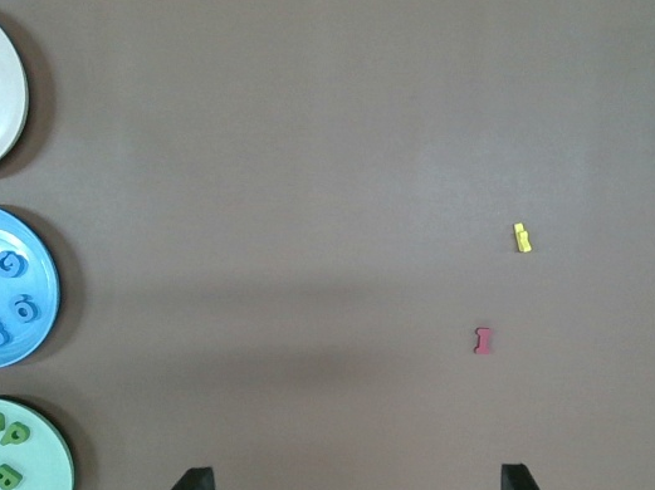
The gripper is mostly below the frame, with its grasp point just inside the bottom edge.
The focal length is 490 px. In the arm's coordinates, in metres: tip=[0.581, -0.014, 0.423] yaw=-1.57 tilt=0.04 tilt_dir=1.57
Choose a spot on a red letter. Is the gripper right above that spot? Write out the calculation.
Red letter: at (483, 341)
Spot straight below the gripper: (392, 304)
Error right in the picture ≈ 0.109 m
Error up in the picture ≈ -0.045 m
Picture right, in the arm's axes = (cos(yaw), sin(yaw)) = (cos(-1.57), sin(-1.57)) = (0.001, -1.000)
Picture up, in the arm's axes = (-sin(yaw), cos(yaw)) = (1.000, 0.001)
Move = error right × picture right + error up × picture up = 0.109 × (0.001, -1.000) + (-0.045) × (1.000, 0.001) = (-0.045, -0.109) m
New position = tip + move = (0.581, -0.014) + (-0.045, -0.109) = (0.536, -0.123) m
Length of the move = √((-0.045)² + (-0.109)²) = 0.118 m
Lined up (within 0.02 m)? 0.118 ≥ 0.02, so no
